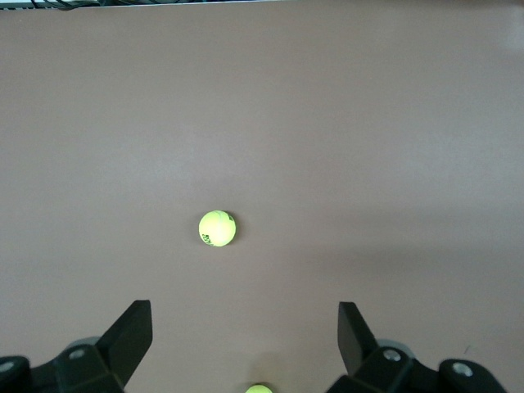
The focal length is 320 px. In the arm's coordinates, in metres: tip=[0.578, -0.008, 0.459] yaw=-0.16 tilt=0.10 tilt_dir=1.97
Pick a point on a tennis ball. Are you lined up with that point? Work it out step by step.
Tennis ball: at (217, 228)
Going straight down, the gripper lands at: (272, 229)
Offset right in the image ≈ -0.098 m
Offset up in the image ≈ 0.009 m
Image right, in the arm's axes = (cos(yaw), sin(yaw)) = (cos(-0.16), sin(-0.16)) = (0.987, -0.159)
Image up, in the arm's axes = (-sin(yaw), cos(yaw)) = (0.159, 0.987)
Move = offset right × image right + offset up × image up = -0.098 × (0.987, -0.159) + 0.009 × (0.159, 0.987) = (-0.095, 0.024) m
Goal = tip + move = (0.578, -0.008) + (-0.095, 0.024) = (0.483, 0.016) m
Length of the move = √((-0.095)² + 0.024²) = 0.098 m
Lined up (within 0.02 m)? 0.098 ≥ 0.02, so no
